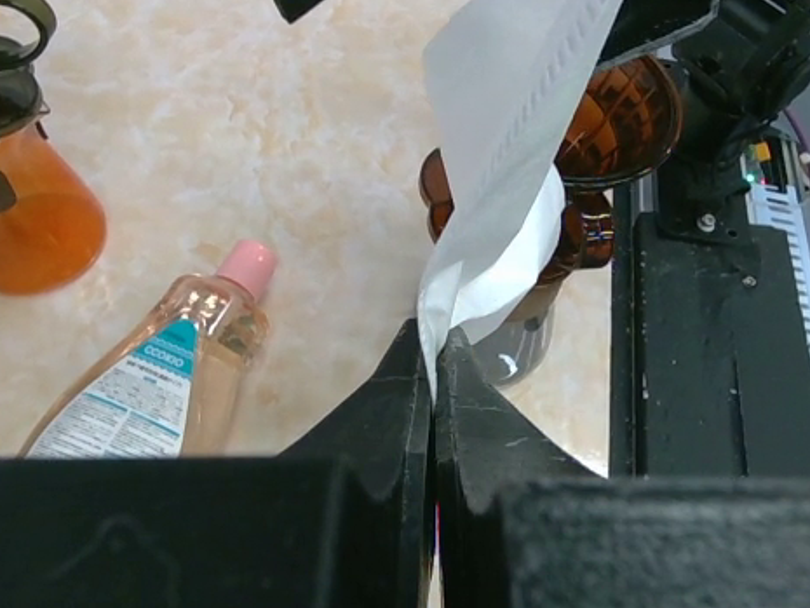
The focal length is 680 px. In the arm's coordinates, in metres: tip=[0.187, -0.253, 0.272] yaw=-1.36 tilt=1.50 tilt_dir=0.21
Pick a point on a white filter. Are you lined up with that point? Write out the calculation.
White filter: pixel (511, 63)
Where the gripper would land, going straight down: (432, 343)
Error right in the image: about 0.010 m
Error up in the image: about 0.021 m
Image right, in the arm's axes = (cos(yaw), sin(yaw)) = (cos(-1.36), sin(-1.36)) = (0.209, -0.978)
Image up, in the arm's axes = (-sin(yaw), cos(yaw)) = (0.978, 0.209)
Move = error right * image right + error up * image up = 0.010 * (0.209, -0.978) + 0.021 * (0.978, 0.209) = (0.023, -0.005) m
New position = tip + move = (0.187, -0.253) + (0.023, -0.005) = (0.210, -0.258) m
Length of the move = sqrt(0.023^2 + (-0.005)^2) = 0.024 m
Lined up (within 0.02 m)? 0.024 >= 0.02, so no
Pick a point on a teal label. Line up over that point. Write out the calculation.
Teal label: pixel (169, 349)
Where the gripper would land, going straight down: (432, 343)
Error right in the image: about -0.129 m
Error up in the image: about 0.099 m
Image right, in the arm's axes = (cos(yaw), sin(yaw)) = (cos(-1.36), sin(-1.36)) = (0.209, -0.978)
Image up, in the arm's axes = (-sin(yaw), cos(yaw)) = (0.978, 0.209)
Move = error right * image right + error up * image up = -0.129 * (0.209, -0.978) + 0.099 * (0.978, 0.209) = (0.070, 0.147) m
New position = tip + move = (0.187, -0.253) + (0.070, 0.147) = (0.257, -0.106) m
Length of the move = sqrt(0.070^2 + 0.147^2) = 0.163 m
Lined up already (within 0.02 m)? 0.163 >= 0.02, so no
